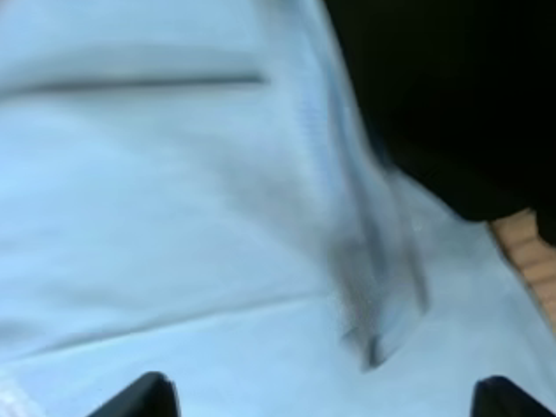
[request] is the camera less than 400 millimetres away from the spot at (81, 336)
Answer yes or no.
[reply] yes
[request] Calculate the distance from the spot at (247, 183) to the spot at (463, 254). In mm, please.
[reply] about 86 millimetres
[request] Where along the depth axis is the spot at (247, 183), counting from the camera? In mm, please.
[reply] about 221 millimetres
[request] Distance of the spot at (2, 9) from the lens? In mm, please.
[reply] about 221 millimetres
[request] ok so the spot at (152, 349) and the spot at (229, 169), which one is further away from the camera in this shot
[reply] the spot at (152, 349)
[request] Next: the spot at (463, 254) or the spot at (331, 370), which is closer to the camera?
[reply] the spot at (463, 254)
